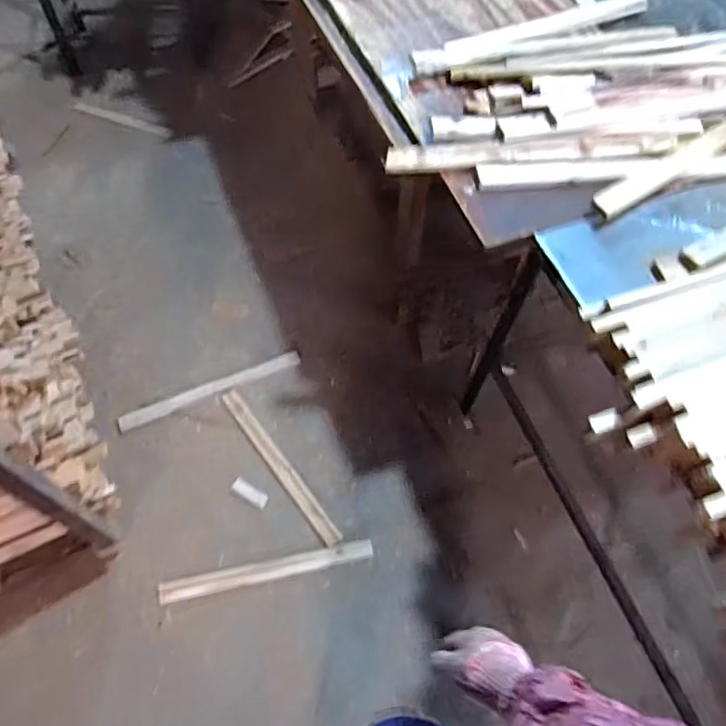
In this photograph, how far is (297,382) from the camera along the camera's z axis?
1.510 meters

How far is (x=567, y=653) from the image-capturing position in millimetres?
1223

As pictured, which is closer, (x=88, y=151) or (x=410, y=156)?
(x=410, y=156)

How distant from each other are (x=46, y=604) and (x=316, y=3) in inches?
56.92

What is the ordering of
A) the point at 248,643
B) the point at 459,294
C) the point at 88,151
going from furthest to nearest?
the point at 88,151
the point at 459,294
the point at 248,643

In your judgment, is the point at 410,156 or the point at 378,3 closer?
the point at 410,156

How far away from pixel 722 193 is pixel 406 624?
1.044 m

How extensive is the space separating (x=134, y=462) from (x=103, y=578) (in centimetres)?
26.7

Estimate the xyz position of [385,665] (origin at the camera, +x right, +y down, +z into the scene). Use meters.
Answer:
(0.048, 0.637, 1.203)

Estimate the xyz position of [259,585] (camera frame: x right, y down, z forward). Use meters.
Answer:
(-0.231, 0.495, 1.270)

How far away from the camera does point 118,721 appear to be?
1.144 meters

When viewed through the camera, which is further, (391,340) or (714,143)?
(391,340)

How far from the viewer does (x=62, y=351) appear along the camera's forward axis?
1.311m

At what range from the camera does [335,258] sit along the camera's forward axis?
5.646 feet

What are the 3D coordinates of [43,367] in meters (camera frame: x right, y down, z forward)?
(-0.578, 0.009, 1.034)

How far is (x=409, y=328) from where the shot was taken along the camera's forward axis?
5.393 ft

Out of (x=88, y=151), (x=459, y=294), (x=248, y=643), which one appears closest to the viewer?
(x=248, y=643)

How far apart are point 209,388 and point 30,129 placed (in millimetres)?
1226

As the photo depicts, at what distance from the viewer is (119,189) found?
6.334 feet

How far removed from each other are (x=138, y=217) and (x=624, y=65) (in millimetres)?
1473

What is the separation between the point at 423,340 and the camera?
1.629 metres

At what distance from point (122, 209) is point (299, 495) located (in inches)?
45.44

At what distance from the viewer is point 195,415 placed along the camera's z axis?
1487 mm
